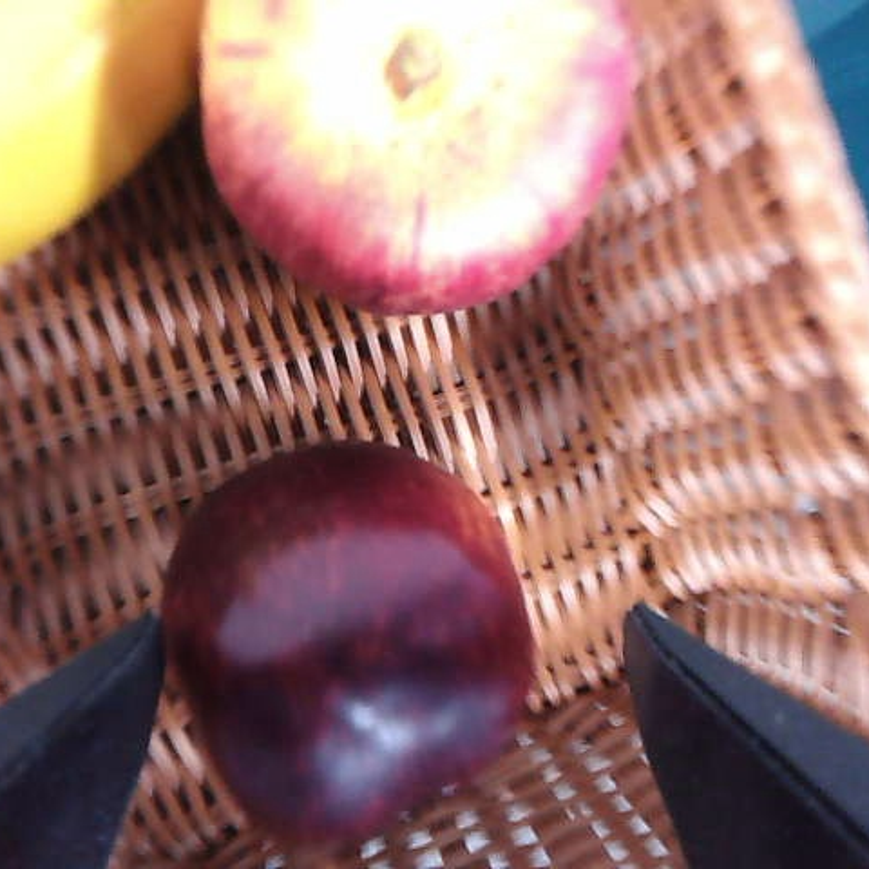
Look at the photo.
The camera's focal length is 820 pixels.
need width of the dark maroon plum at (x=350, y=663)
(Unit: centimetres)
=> About 5.6 centimetres
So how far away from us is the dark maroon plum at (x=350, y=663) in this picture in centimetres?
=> About 11.7 centimetres
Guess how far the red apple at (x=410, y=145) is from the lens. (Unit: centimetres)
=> About 11.8 centimetres
